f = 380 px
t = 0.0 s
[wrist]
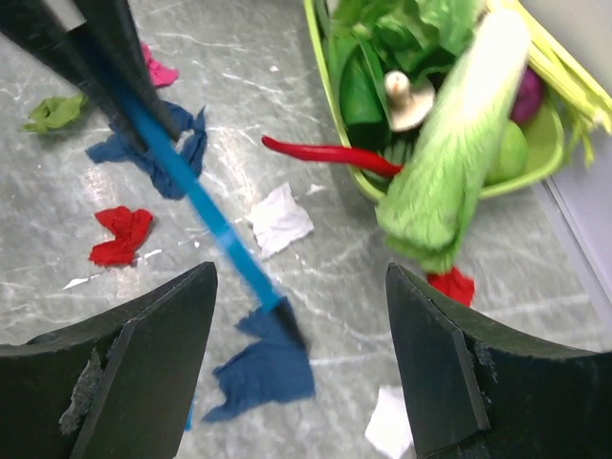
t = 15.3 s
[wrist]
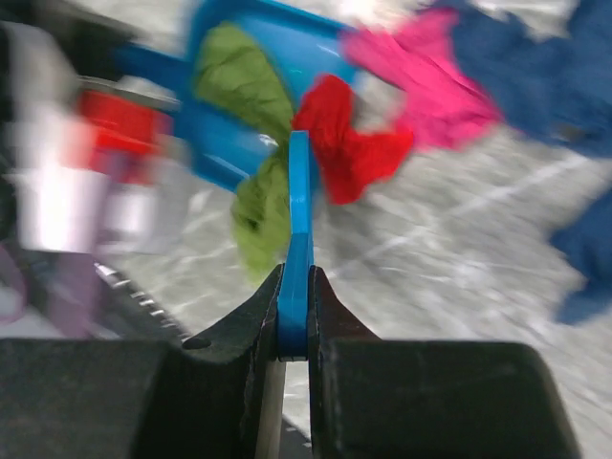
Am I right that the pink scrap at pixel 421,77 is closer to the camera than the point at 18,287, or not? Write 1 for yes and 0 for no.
1
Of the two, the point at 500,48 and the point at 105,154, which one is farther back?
the point at 500,48
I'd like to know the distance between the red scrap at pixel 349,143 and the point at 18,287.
386 mm
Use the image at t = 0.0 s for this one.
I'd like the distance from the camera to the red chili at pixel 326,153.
381 mm
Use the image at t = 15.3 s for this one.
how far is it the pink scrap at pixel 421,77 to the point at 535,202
101 mm
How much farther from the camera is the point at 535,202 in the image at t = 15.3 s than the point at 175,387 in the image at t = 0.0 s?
115 mm
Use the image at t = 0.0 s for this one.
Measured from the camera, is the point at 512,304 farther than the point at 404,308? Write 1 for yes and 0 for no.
1
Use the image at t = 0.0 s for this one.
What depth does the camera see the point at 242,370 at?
424 mm
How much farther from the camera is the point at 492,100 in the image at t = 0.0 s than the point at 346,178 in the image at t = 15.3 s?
133 mm
